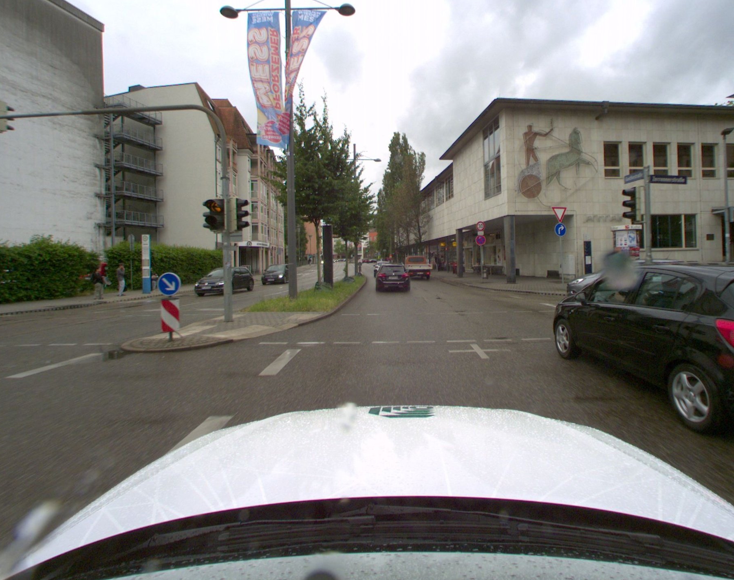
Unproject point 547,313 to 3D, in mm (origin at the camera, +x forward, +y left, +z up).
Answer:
(10781, -5070, -633)

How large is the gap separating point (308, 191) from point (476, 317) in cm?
904

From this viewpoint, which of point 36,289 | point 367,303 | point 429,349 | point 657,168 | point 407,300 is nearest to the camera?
point 429,349

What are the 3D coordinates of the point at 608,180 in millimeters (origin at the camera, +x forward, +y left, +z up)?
(21341, -13946, 6208)

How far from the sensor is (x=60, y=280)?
20.9 meters

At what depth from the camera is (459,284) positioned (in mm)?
25626

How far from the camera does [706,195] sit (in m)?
21.7

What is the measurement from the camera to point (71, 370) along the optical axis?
632 centimetres

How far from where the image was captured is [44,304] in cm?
1918

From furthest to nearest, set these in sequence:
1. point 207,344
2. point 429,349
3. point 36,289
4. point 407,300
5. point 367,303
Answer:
point 36,289 → point 407,300 → point 367,303 → point 207,344 → point 429,349

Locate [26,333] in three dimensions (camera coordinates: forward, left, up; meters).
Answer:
(10.18, 8.05, -0.97)

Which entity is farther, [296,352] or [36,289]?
[36,289]

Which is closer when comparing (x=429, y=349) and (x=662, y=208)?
(x=429, y=349)

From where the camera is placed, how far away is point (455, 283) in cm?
2700

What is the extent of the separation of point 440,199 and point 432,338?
121ft

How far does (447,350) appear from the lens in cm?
674

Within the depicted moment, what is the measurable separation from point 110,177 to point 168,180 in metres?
8.64

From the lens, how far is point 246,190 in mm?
50301

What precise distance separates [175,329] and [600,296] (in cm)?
726

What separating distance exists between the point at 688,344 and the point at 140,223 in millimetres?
47887

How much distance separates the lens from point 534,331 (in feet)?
26.2

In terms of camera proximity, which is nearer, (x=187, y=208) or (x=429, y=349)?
(x=429, y=349)

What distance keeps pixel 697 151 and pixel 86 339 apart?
3006 centimetres
